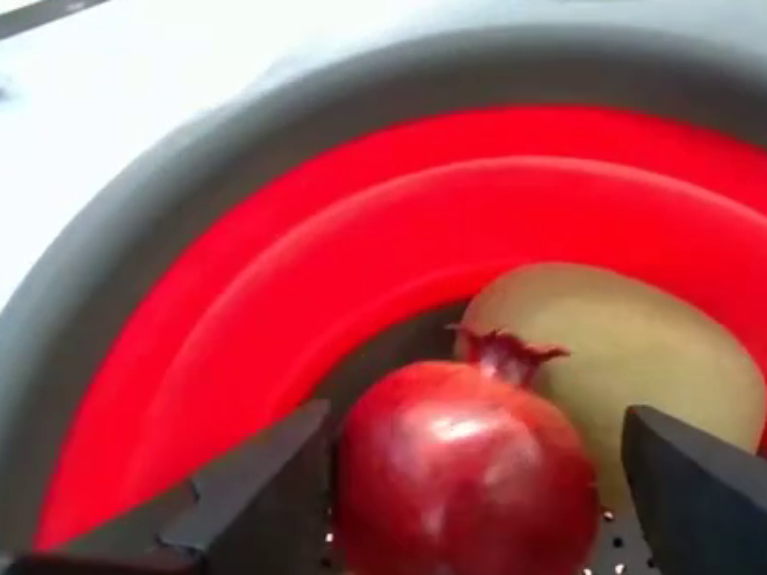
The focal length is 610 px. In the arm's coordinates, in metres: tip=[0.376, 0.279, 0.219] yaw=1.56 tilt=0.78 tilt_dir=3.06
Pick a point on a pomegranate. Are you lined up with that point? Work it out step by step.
Pomegranate: pixel (464, 499)
Going straight down, the gripper lands at: (480, 442)
Gap right in the picture ≈ -0.006 m
Gap up in the picture ≈ -0.013 m
Picture right, in the arm's axes = (cos(yaw), sin(yaw)) = (cos(1.56), sin(1.56)) = (0.011, 1.000)
Picture up, in the arm's axes = (-sin(yaw), cos(yaw)) = (-1.000, 0.011)
Move = gap right × picture right + gap up × picture up = -0.006 × (0.011, 1.000) + (-0.013) × (-1.000, 0.011) = (0.013, -0.006) m
Target = tip + move = (0.376, 0.279) + (0.013, -0.006) = (0.389, 0.273) m
Distance to move = √(0.013² + (-0.006)²) = 0.014 m
Lined up (within 0.02 m)? 0.014 < 0.02, so yes
